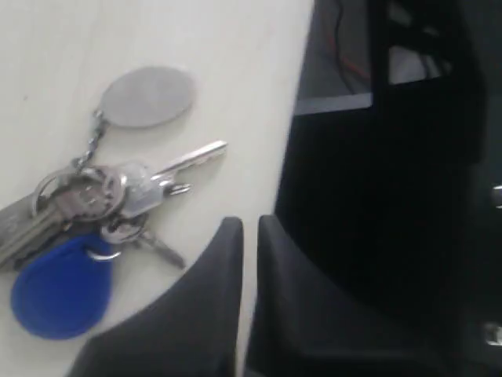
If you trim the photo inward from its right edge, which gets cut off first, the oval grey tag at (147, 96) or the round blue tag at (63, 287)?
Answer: the oval grey tag
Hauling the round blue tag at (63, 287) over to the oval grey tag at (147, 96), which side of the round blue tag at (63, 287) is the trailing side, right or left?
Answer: left
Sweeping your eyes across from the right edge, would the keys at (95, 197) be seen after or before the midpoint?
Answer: after
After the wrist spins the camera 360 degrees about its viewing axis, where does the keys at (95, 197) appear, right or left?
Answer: left
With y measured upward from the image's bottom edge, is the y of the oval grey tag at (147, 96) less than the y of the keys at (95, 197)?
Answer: no
